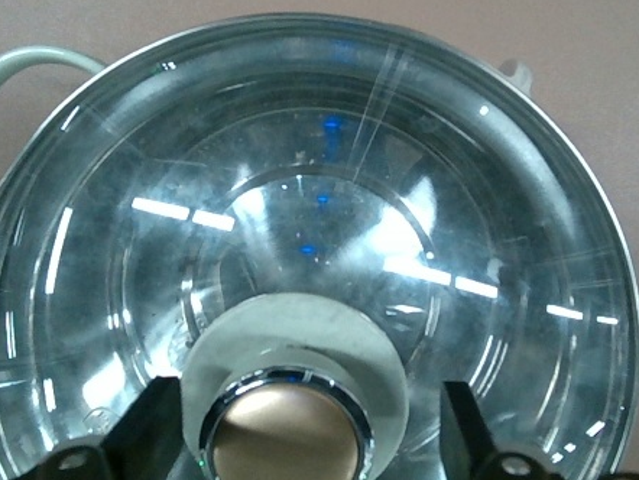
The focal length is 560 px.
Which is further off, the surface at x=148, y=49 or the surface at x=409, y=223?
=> surface at x=409, y=223
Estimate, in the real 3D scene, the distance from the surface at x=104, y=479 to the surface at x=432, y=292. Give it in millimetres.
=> 185
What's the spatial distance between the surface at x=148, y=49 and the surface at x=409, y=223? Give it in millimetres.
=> 135
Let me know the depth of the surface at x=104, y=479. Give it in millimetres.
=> 108
